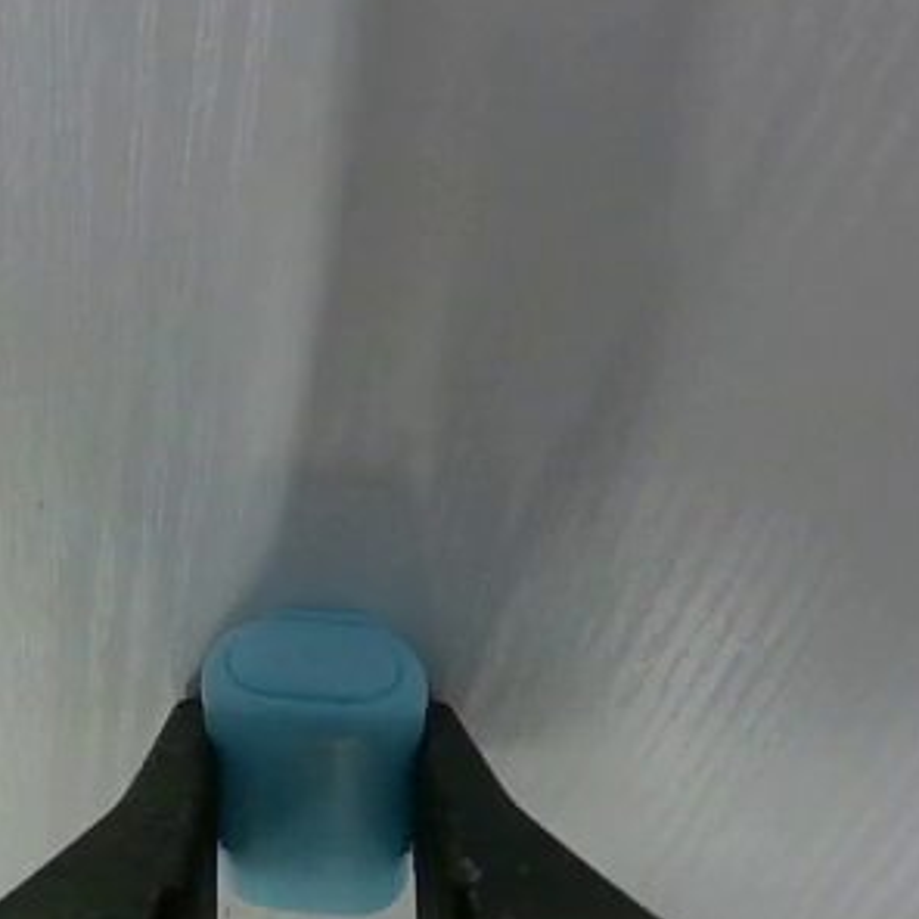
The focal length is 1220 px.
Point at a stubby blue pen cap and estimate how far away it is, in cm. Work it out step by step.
Pixel: (318, 697)
Edge pixels: (218, 762), (411, 762)
Size in pixels = 411 − 218 = 193 px
True size ≈ 2.0 cm
Depth = focal length × true size ÷ size in pixels = 1220 × 2.0 ÷ 193 = 12.6 cm
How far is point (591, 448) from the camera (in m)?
0.12
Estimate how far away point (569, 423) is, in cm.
11.7
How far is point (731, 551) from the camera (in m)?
0.13
